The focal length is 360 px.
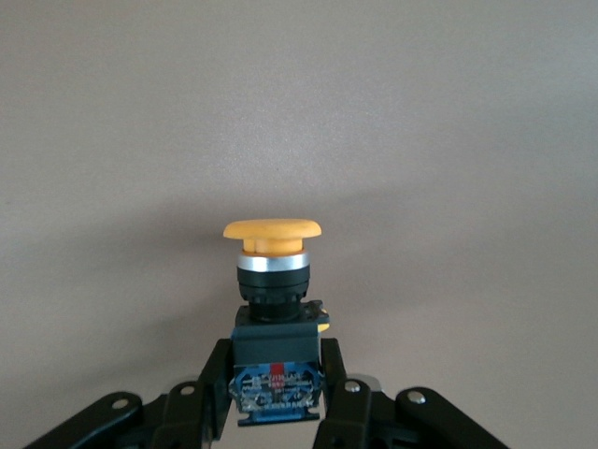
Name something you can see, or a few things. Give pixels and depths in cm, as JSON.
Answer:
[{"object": "button", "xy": [276, 375], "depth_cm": 13.4}]

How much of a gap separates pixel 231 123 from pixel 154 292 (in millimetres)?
113

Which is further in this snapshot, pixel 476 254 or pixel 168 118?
pixel 476 254

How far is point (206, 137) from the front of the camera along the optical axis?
0.215m

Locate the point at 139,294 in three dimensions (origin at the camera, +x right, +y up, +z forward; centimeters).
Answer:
(-9.9, -4.2, 22.1)

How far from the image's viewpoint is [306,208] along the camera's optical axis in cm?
22.6

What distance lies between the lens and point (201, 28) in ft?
0.681

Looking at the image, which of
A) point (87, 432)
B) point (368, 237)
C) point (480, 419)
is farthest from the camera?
point (480, 419)

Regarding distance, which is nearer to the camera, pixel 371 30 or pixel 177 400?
pixel 177 400

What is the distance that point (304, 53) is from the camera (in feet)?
0.705

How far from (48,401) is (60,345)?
1.46 inches

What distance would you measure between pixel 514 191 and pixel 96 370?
29.3 cm

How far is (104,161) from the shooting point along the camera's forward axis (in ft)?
0.691

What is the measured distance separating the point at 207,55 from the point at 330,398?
19.2 centimetres

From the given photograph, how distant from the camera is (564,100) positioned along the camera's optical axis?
0.771ft

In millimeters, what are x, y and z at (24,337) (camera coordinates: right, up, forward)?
(-168, -67, 217)

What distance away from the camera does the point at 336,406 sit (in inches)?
4.16

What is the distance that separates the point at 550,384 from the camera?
0.846 ft
